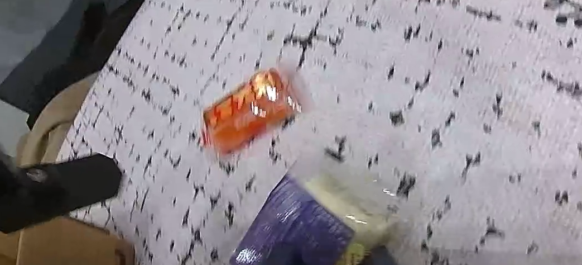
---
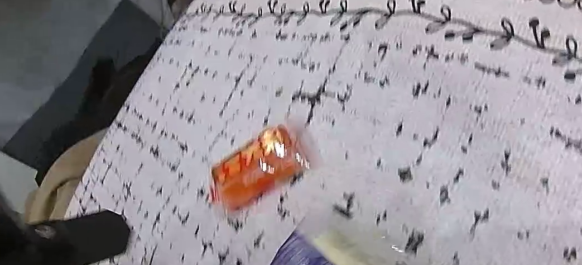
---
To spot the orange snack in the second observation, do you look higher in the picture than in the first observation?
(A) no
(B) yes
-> A
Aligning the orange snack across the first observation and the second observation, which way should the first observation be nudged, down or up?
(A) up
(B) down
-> B
